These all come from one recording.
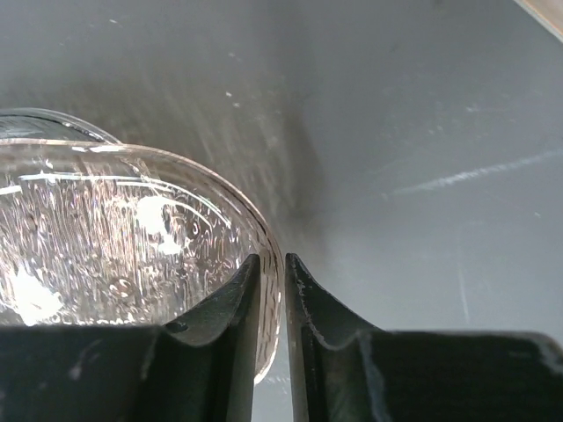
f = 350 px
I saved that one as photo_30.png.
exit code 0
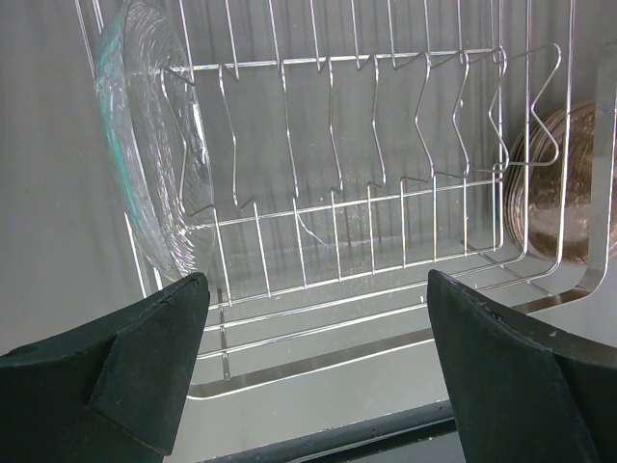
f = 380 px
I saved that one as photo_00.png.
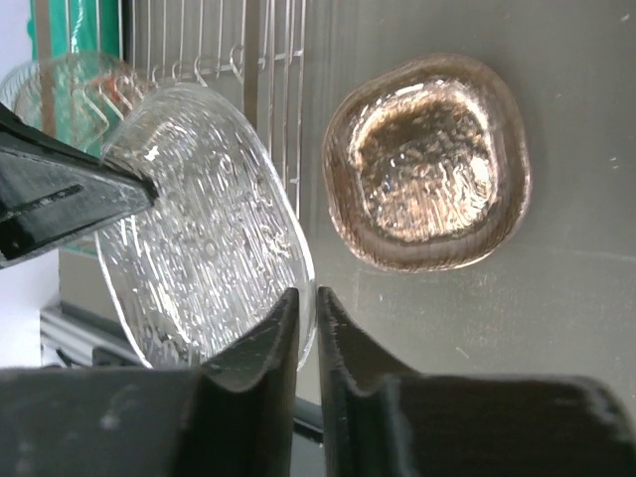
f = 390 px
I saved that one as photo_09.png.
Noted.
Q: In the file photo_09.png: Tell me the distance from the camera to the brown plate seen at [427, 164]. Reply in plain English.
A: 281 millimetres from the camera.
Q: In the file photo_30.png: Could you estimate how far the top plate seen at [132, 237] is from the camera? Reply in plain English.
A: Looks like 160 millimetres.
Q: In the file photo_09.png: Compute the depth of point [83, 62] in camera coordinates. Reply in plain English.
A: Point [83, 62] sits about 482 millimetres away.
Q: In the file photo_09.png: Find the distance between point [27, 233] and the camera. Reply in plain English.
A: I'd estimate 207 millimetres.
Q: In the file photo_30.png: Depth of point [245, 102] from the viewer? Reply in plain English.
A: I'd estimate 141 millimetres.
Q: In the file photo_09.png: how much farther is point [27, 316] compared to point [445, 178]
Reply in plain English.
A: Close to 450 millimetres.
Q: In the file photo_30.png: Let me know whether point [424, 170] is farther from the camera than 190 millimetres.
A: nope
